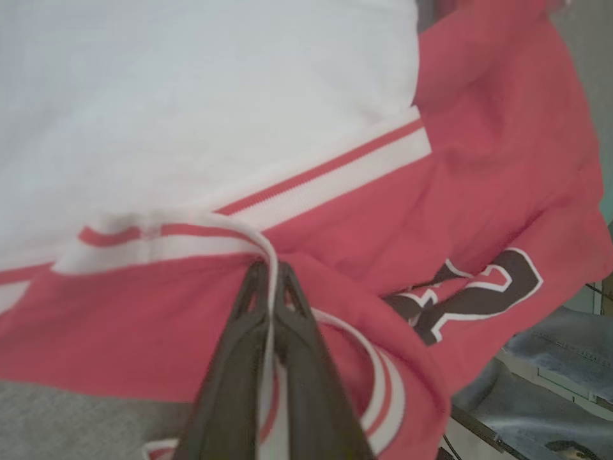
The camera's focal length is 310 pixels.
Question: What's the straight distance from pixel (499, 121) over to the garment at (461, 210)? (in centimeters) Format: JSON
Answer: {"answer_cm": 4.6}

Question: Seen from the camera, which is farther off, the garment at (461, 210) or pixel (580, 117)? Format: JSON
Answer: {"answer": "pixel (580, 117)"}

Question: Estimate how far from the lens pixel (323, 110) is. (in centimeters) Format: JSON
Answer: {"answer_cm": 12.7}

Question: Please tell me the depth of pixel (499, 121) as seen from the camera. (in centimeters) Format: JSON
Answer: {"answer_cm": 16.2}

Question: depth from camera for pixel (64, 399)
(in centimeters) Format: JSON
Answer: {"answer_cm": 8.9}

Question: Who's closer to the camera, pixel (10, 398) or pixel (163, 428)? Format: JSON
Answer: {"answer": "pixel (10, 398)"}

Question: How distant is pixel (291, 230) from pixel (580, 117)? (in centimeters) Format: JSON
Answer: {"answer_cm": 20.0}

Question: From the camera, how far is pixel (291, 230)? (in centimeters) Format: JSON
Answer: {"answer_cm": 12.2}

